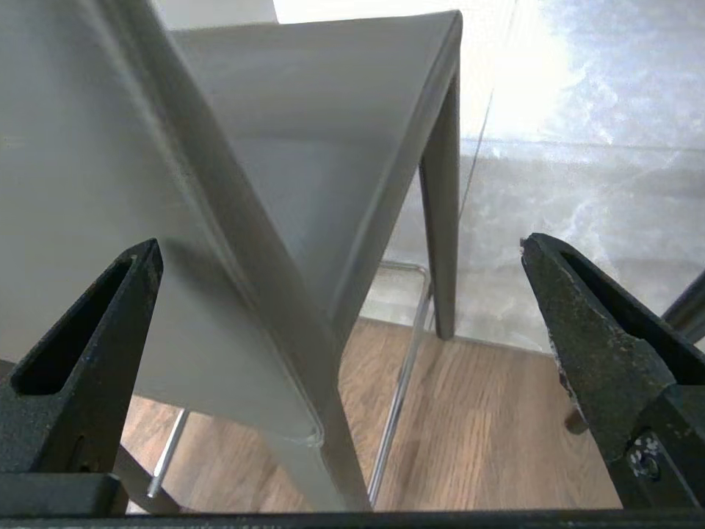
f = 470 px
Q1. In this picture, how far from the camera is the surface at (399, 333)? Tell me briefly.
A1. 0.877m from the camera.

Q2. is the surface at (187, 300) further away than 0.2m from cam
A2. no

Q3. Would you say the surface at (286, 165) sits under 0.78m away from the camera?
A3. yes

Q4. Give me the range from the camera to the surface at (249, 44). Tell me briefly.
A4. 0.466m, roughly.

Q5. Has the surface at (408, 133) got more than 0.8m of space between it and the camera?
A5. no

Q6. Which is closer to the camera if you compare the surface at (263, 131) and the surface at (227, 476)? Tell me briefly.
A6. The nearer one is the surface at (263, 131).

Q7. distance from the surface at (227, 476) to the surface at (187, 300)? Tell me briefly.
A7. Estimated: 0.679m.

